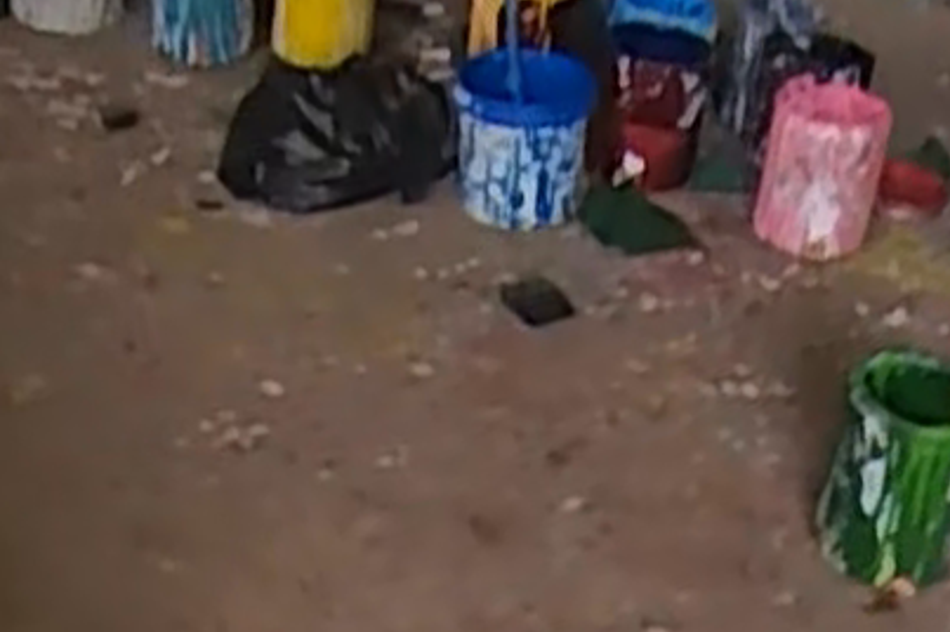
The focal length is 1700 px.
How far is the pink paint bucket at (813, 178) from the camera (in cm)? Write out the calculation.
Edge pixels: (841, 81), (800, 258)
Actual size ≈ 16.7 cm
Apparent size = √((841 − 800)² + (258 − 81)²) = 182 px
Distance = focal length × actual size ÷ apparent size = 1700 × 16.7 ÷ 182 = 156.0 cm
